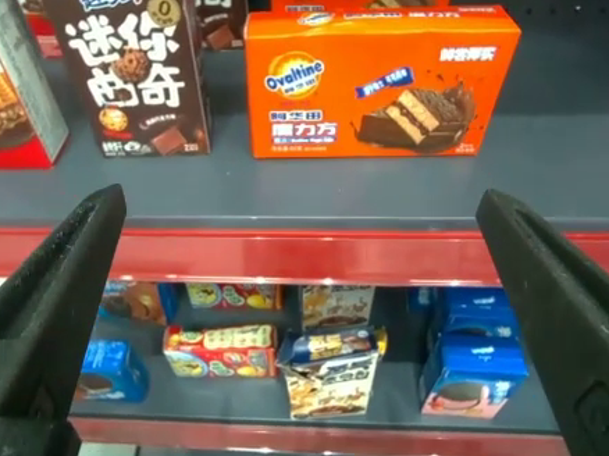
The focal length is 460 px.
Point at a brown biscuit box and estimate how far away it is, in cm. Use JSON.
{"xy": [121, 13], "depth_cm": 27.9}
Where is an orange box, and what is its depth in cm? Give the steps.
Position in the image: (374, 82)
Edge pixels: (248, 85), (502, 80)
Span in the image = sqrt((502 - 248)**2 + (85 - 80)**2) = 254 px
Actual span ~ 16.9 cm
Distance = focal length * actual span / span in the image = 460 * 16.9 / 254 = 30.6 cm
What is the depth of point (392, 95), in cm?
31.3
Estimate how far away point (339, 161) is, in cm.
35.2
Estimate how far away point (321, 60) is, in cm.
29.5
